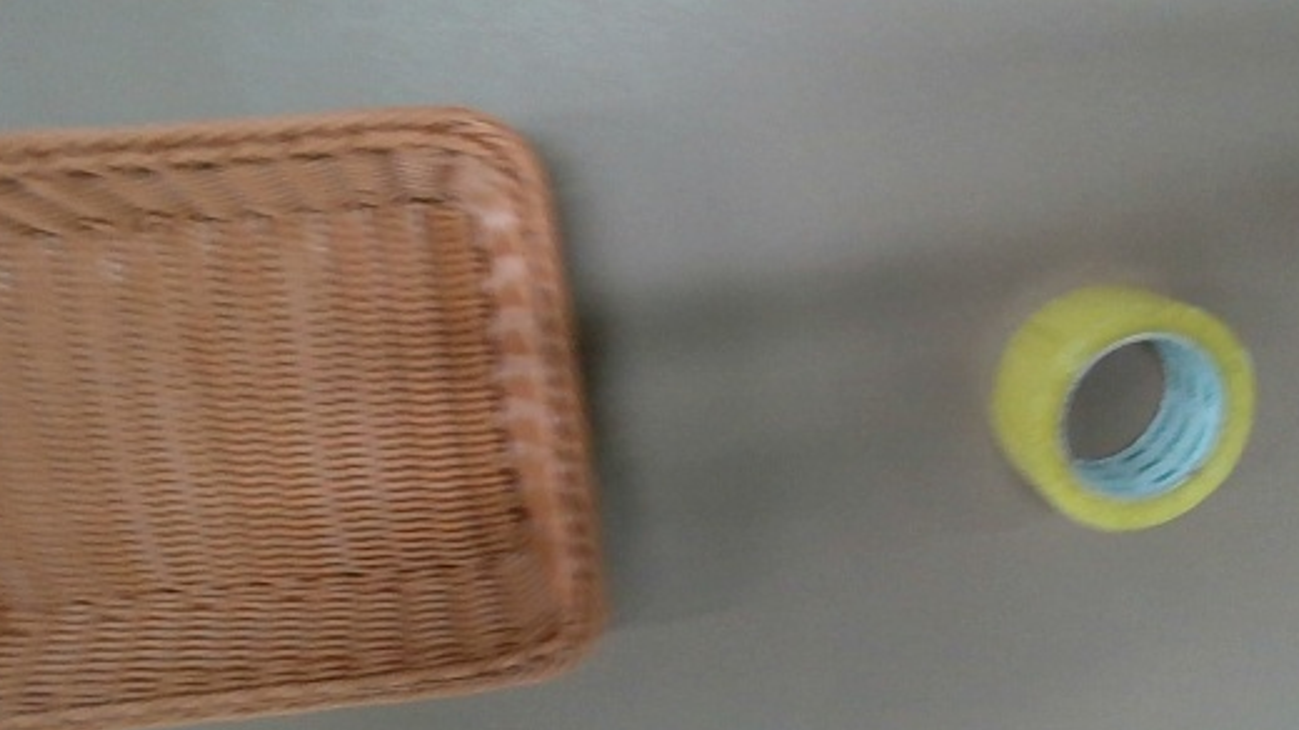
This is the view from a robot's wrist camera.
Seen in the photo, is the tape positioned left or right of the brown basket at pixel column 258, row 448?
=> Right
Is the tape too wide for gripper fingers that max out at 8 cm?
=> Yes
